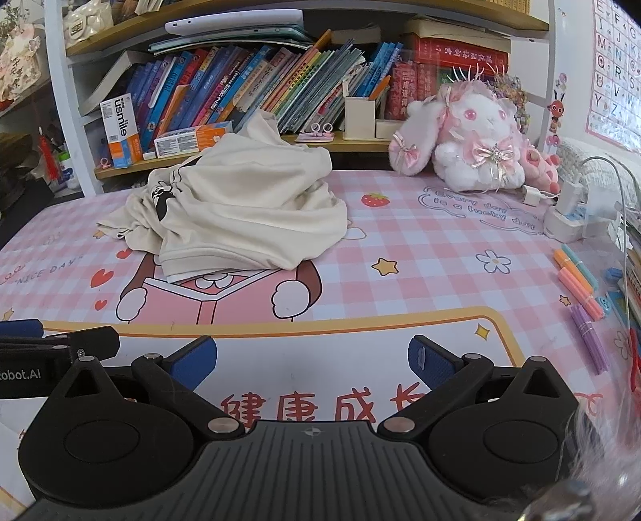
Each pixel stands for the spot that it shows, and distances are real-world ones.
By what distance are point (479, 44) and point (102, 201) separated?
767 millimetres

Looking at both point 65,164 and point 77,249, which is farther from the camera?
point 65,164

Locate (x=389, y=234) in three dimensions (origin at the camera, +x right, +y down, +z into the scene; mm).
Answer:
(86, -36, 321)

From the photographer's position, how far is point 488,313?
0.224 m

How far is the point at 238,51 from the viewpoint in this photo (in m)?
0.410

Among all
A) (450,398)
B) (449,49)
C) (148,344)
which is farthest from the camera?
(449,49)

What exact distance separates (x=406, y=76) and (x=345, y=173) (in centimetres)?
20.8

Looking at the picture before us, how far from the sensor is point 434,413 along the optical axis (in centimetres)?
6.0

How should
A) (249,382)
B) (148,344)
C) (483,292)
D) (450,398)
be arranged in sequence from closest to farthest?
(450,398), (249,382), (148,344), (483,292)

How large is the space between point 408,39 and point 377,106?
6.83 inches

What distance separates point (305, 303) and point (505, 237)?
26.0cm

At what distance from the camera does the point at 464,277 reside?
0.859 feet

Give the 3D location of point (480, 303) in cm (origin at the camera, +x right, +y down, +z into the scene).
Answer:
(15.1, 3.2, 23.4)

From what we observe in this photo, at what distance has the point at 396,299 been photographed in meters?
0.245

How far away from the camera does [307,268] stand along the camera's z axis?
28.1cm

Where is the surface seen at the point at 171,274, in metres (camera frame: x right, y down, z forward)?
(-0.134, 0.008, 0.265)

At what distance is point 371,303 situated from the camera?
0.243 m

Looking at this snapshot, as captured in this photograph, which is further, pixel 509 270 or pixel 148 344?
pixel 509 270

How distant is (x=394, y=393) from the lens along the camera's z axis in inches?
7.07

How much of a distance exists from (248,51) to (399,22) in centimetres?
30.1

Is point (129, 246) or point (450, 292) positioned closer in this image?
point (450, 292)

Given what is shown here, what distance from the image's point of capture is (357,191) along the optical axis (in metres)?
0.403

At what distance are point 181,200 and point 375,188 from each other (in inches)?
10.39
